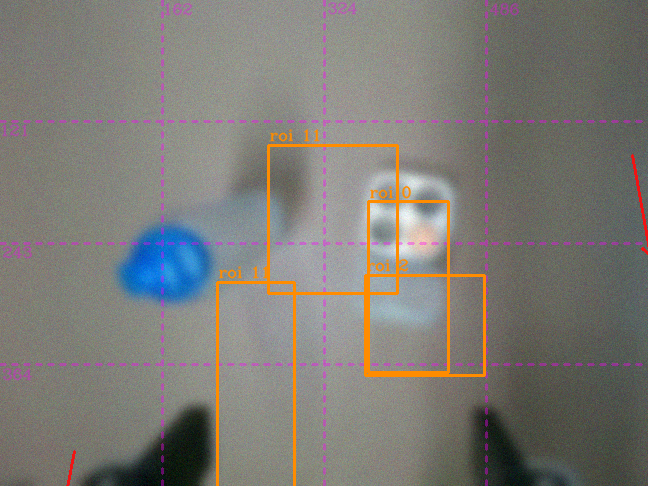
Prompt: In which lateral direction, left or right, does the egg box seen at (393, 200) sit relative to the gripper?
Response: right

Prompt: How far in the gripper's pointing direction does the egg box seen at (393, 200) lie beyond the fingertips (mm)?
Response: 426

